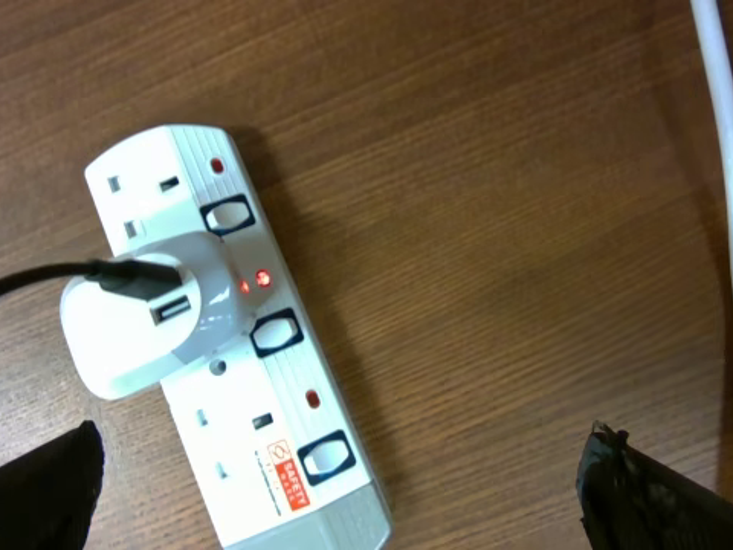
Quick one: depth of the surface at <193, 312>? Answer: Looking through the camera, the surface at <193, 312> is about 171 millimeters away.
Is the white adapter at pixel <132, 330> more distant from the camera than 70 millimeters? (Y/N) Answer: Y
Estimate the distance between the camera and the socket strip at pixel <271, 381>. Answer: The socket strip at pixel <271, 381> has a depth from the camera of 200 millimeters.
What depth does the camera see the surface at <315, 213> at? Answer: The distance from the camera to the surface at <315, 213> comes out to 231 millimeters.
